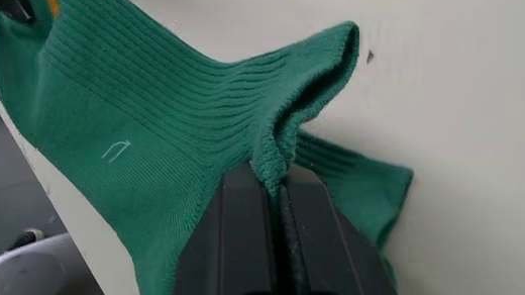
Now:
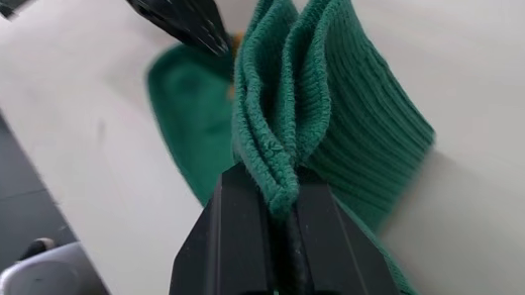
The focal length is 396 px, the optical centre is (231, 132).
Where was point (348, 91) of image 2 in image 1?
moved
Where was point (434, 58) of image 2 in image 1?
[425, 59]
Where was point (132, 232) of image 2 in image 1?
hidden
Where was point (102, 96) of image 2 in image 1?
hidden
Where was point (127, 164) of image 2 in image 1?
hidden
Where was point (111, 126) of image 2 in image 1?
hidden
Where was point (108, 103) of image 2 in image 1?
hidden
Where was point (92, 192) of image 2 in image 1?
hidden
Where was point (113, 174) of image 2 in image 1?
hidden
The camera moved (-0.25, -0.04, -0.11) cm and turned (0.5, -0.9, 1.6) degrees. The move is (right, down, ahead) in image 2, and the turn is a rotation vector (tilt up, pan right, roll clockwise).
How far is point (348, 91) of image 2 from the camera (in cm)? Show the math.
Match in image 1: it moved, so can't triangulate
Depth ≈ 11.4 cm
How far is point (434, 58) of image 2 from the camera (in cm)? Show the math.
Match in image 1: (425, 59)
Lens distortion: small
With the camera's turn undone = (425, 59) rotated by (-0.5, 0.9, -1.6) degrees = (430, 57)
Parallax in x = 430 - 434 = -4 px, too small to triangulate
Depth ≈ 17.6 cm
